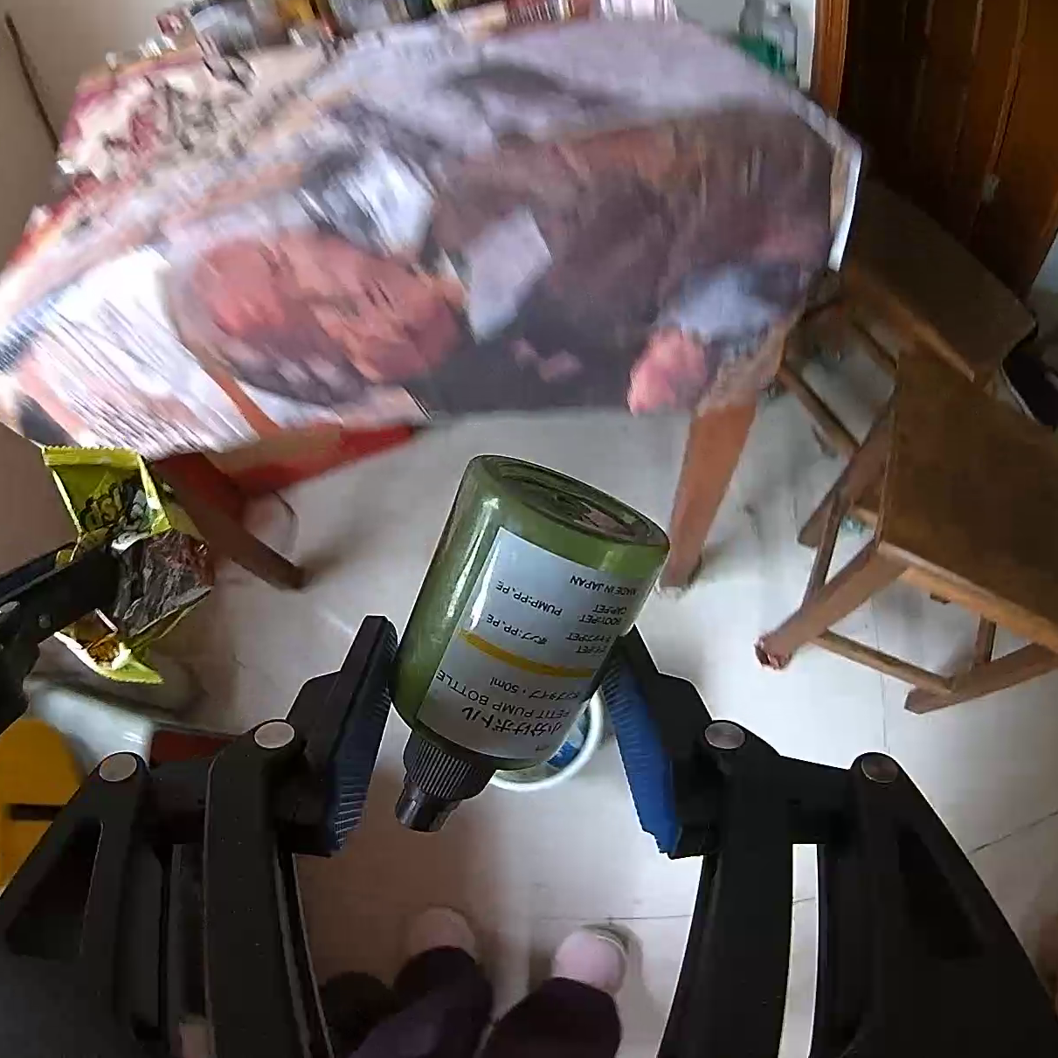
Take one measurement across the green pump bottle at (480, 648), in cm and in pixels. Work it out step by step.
True size ≈ 4.0 cm
Opposite edges: (409, 621), (593, 691)
Size in pixels = √((593 − 409)² + (691 − 621)²) = 197 px
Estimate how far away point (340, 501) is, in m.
1.012
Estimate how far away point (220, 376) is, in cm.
34.9
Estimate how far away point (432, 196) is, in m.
0.225
